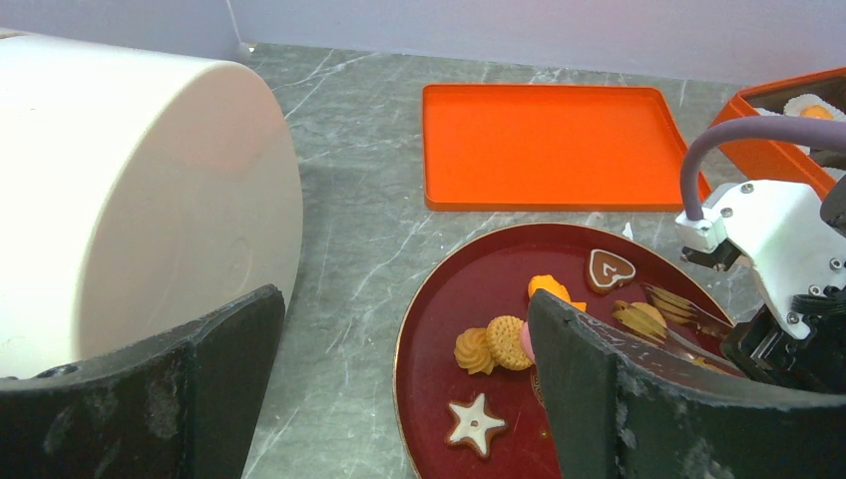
Euclidean distance, fingertips → the dark red plate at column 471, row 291? Roughly is fine.
268 millimeters

Camera distance of the heart? Roughly is fine.
413 millimeters

I want to know the distance between the gripper fingertips and the star. Roughly is fine.
227 millimeters

The heart on the left side of the tool? Answer yes or no.
no

